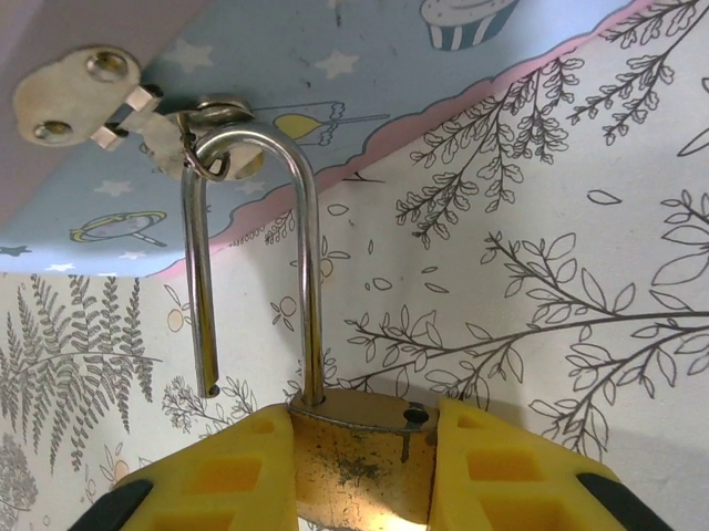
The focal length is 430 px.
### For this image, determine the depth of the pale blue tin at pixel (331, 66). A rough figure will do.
7 centimetres

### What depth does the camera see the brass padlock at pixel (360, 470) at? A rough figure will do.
8 centimetres

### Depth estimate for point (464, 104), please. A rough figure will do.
9 centimetres

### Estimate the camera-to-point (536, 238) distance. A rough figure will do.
9 centimetres

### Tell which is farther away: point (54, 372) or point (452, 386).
point (54, 372)

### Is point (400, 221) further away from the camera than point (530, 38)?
yes

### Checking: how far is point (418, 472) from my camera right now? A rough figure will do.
8 centimetres

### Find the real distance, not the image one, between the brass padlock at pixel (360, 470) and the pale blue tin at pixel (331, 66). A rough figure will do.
7 centimetres

